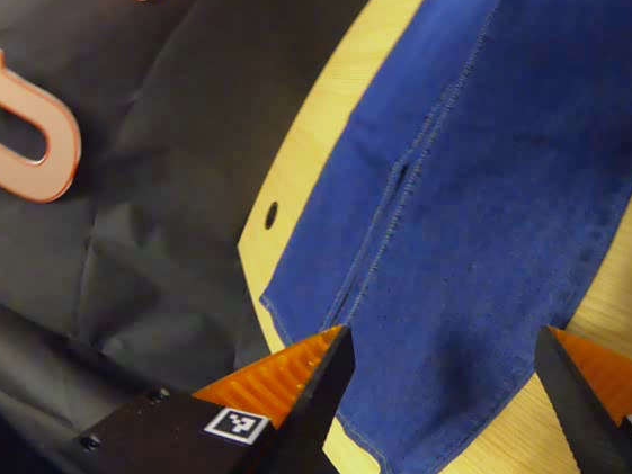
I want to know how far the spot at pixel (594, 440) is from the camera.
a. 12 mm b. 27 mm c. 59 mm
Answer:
c. 59 mm
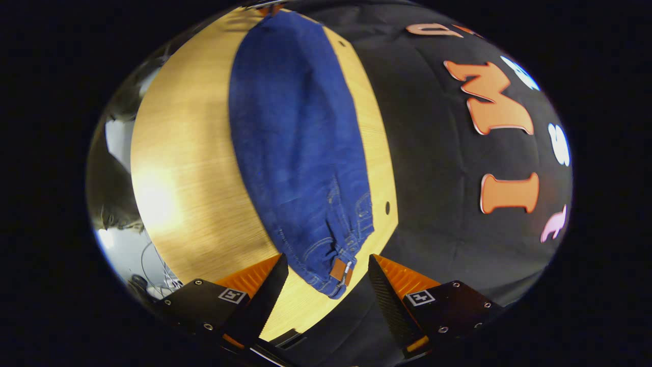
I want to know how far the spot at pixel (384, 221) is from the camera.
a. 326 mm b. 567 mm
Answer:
b. 567 mm
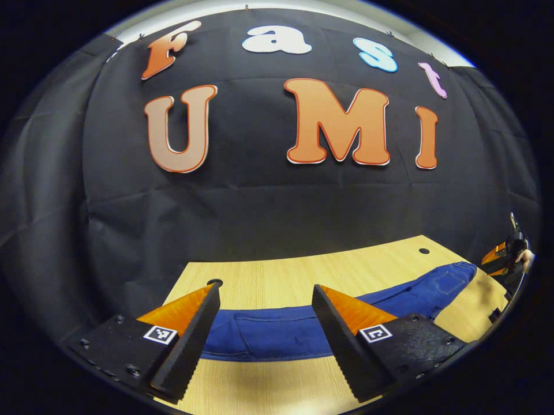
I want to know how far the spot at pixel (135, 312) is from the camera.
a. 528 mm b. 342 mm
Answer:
a. 528 mm
